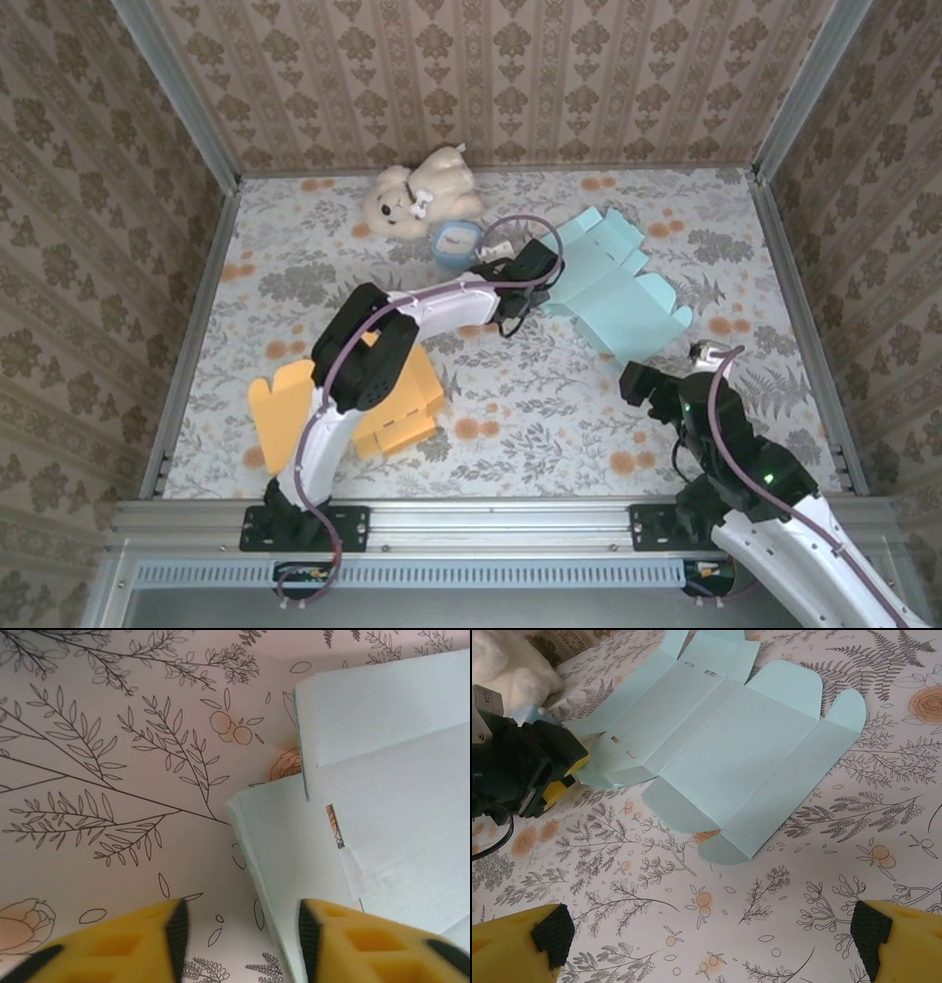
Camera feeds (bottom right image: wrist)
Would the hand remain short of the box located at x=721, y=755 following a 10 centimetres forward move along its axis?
yes
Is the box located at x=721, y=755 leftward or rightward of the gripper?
Going by the photo, right.
